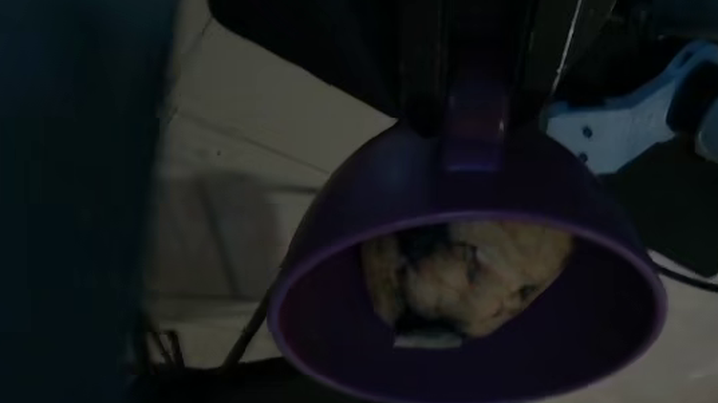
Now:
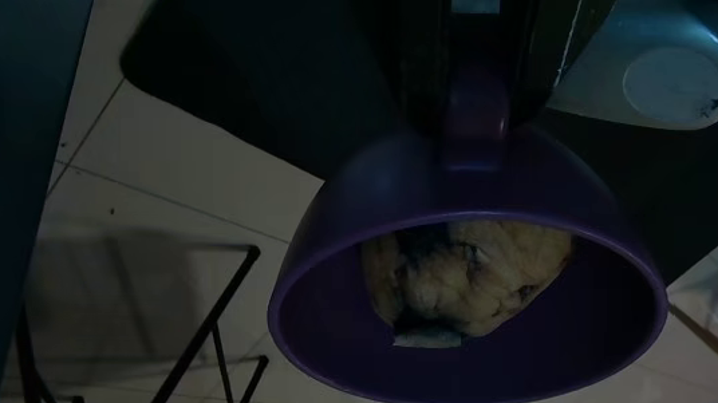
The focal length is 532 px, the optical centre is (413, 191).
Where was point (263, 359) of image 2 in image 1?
hidden
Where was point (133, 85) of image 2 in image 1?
[220, 23]
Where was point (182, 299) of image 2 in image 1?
[265, 241]
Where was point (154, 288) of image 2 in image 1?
[240, 230]
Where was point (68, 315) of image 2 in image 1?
[163, 253]
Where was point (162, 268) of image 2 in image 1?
[247, 210]
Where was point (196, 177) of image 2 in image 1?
[278, 119]
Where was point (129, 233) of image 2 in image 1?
[216, 175]
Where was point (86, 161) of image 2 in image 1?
[177, 103]
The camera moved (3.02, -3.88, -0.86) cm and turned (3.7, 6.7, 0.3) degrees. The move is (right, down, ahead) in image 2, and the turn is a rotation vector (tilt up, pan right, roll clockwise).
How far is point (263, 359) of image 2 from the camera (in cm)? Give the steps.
Same point in image 1: hidden, so can't triangulate
Estimated depth: about 126.3 cm
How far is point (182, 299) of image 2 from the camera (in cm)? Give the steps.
Same point in image 1: (265, 241)
Lens distortion: small
With the camera's turn undone = (265, 241) rotated by (-3.7, -6.7, -0.3) degrees = (194, 280)
Disparity in y = 280 - 299 = -19 px
Pixels from centre = 280 - 191 = 89 px
Depth = (focal length * move down - pixels from centre * move ahead) / disparity = (532 * (-3.88) - 89 * (-0.86)) / (-19) = (-2064.16 - (-76.54)) / (-19) = -1987.62 / (-19) = 104.6 cm
